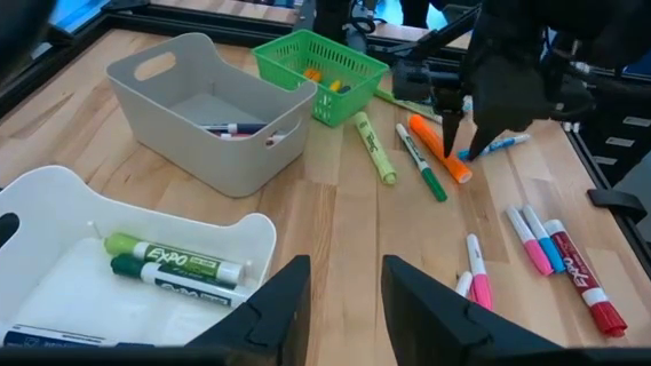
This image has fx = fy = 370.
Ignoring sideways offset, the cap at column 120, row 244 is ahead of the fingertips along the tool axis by 18.5 cm.
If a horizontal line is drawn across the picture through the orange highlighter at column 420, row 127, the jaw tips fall below it.
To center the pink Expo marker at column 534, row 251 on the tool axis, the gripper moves 20.4 cm right and 10.5 cm down.
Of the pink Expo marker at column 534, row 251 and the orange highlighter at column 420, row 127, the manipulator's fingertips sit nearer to the pink Expo marker.
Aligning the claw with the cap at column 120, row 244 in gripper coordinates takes 17.4 cm left and 7.8 cm down.
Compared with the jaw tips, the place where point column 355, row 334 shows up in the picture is lower.
